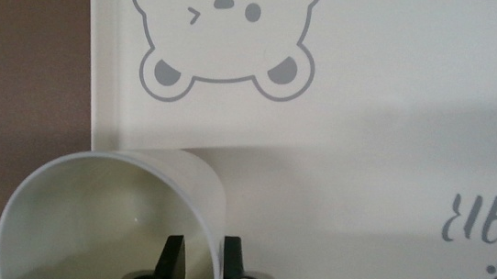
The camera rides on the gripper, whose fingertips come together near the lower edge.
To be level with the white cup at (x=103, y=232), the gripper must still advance 18 mm.
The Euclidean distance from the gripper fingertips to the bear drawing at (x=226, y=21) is 125 mm.
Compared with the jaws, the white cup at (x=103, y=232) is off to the left.
